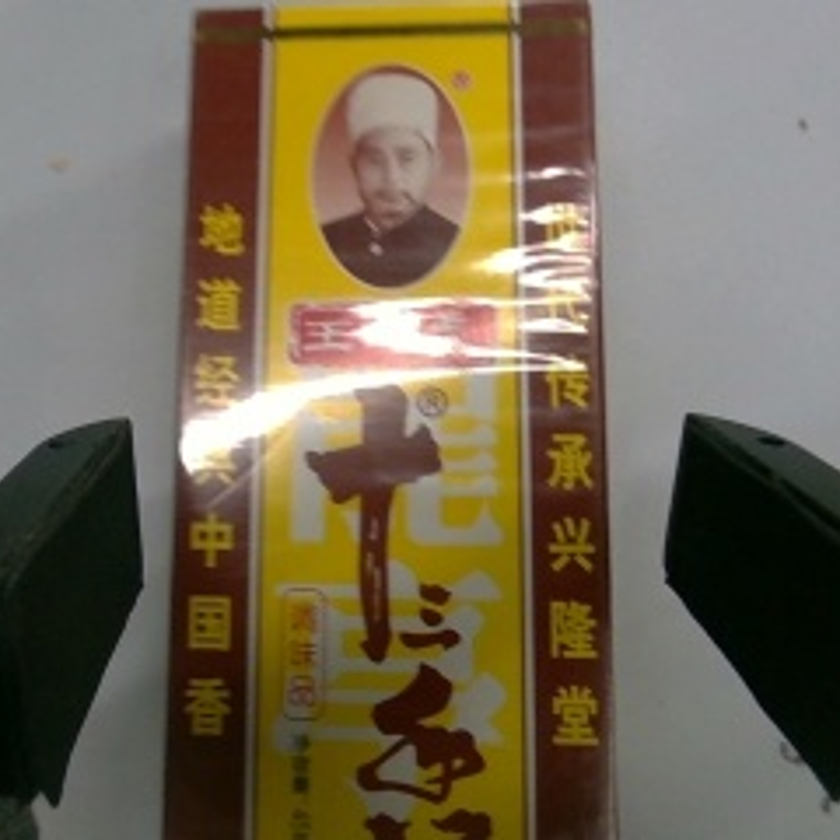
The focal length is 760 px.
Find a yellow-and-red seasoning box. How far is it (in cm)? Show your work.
Position in the image: (390, 701)
Edges: (183, 421), (603, 421)
Span in pixels = 603 - 183 = 420 px
Real span ≈ 5.7 cm
Distance from the camera = focal length × real span / span in pixels = 760 × 5.7 / 420 = 10.3 cm
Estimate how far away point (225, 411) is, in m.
0.105
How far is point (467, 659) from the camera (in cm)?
9.9
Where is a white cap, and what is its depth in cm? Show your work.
Position in the image: (390, 103)
Edges: (348, 110), (435, 110)
Span in pixels = 435 - 348 = 87 px
Real span ≈ 1.3 cm
Distance from the camera = focal length × real span / span in pixels = 760 × 1.3 / 87 = 11.4 cm
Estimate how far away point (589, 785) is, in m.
0.097
